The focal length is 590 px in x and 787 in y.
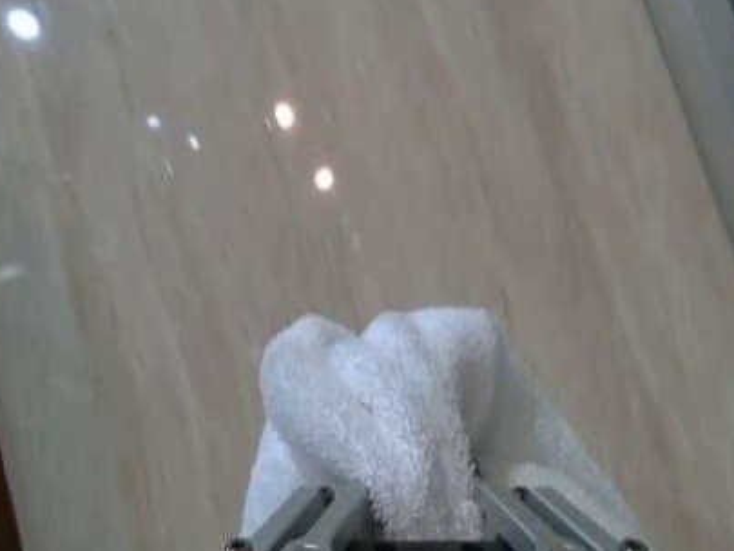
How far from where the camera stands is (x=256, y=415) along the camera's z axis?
1.225 feet

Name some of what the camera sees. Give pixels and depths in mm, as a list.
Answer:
- towel (390, 406): 187 mm

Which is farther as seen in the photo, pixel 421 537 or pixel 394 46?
pixel 394 46

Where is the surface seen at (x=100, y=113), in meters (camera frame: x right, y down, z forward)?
(-0.180, -0.082, 0.404)

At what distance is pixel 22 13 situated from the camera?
0.41 meters

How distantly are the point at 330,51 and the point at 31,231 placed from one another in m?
0.22

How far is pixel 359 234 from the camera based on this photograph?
377mm

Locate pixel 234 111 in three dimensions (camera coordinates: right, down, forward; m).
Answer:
(-0.088, -0.082, 0.395)

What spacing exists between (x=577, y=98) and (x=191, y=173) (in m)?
0.25

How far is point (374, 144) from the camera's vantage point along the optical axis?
0.38 m

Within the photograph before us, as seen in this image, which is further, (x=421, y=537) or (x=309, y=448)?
(x=309, y=448)

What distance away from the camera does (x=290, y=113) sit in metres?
0.39

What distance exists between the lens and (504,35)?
0.38 m

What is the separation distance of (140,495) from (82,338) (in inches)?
3.42

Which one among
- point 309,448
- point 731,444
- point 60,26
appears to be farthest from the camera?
point 60,26

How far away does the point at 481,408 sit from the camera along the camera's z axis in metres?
0.20

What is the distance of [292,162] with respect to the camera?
387 mm

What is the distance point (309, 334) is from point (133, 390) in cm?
21.6
